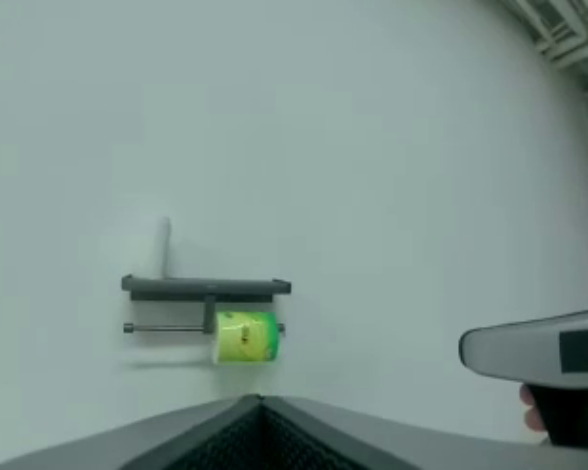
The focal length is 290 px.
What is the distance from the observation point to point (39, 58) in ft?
1.432

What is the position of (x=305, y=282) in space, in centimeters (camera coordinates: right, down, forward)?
(2.5, 10.0, 60.3)

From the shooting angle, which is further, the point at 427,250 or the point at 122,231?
the point at 427,250

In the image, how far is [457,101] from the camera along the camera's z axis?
866 millimetres

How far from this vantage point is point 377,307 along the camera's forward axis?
0.662 m

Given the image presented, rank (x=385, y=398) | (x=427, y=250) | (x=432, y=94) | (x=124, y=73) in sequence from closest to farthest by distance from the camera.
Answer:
(x=124, y=73) < (x=385, y=398) < (x=427, y=250) < (x=432, y=94)

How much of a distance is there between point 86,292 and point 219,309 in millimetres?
257

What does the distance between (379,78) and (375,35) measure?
168 mm

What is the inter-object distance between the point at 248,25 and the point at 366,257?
0.629m

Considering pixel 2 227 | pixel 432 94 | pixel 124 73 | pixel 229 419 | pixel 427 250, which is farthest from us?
pixel 432 94

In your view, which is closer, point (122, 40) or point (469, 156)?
point (122, 40)

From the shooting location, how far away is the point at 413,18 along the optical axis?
85.7 centimetres

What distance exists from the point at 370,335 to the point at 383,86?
0.653m

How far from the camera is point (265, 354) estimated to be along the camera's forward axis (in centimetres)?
44.1

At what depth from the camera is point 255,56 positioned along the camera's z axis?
2.034 feet

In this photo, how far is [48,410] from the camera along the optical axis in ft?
1.225

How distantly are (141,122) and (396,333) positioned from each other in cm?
74.8

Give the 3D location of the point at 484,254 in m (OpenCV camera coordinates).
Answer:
(0.599, 0.049, 0.832)

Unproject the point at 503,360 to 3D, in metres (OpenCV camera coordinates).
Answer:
(0.085, 0.048, 0.096)

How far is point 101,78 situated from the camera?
488mm

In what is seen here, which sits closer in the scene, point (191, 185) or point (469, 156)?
point (191, 185)

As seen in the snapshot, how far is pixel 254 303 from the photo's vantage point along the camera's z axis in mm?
558

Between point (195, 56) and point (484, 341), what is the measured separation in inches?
27.71
